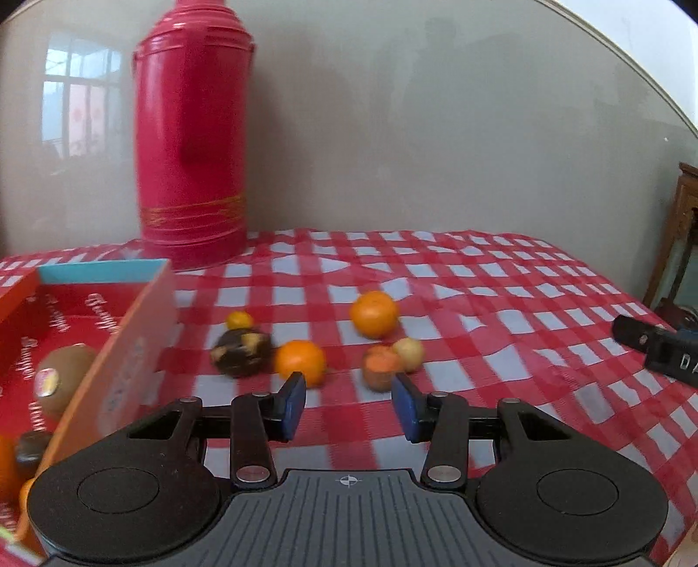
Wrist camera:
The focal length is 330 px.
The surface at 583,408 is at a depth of 193 mm.
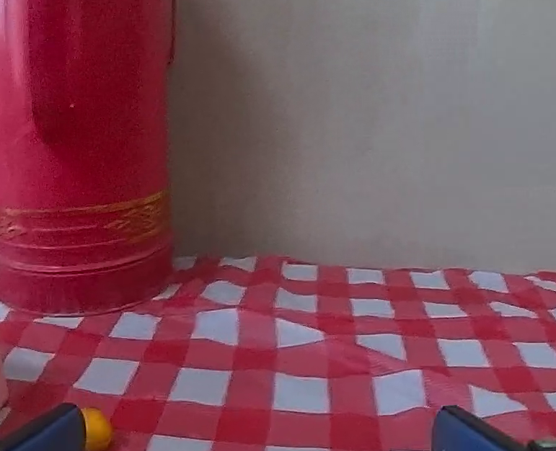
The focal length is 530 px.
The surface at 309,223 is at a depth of 493 mm.
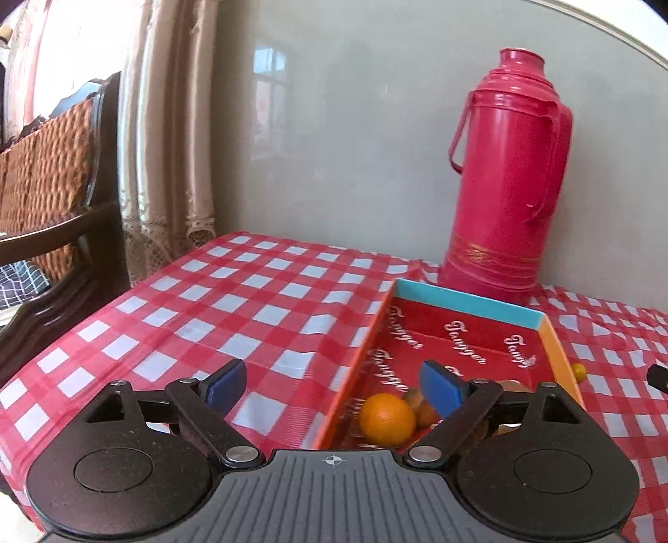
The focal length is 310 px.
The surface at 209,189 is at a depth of 565 mm.
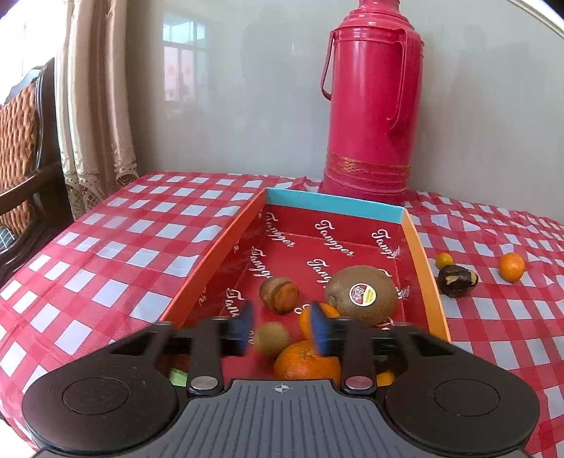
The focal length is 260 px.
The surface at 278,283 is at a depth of 206 mm.
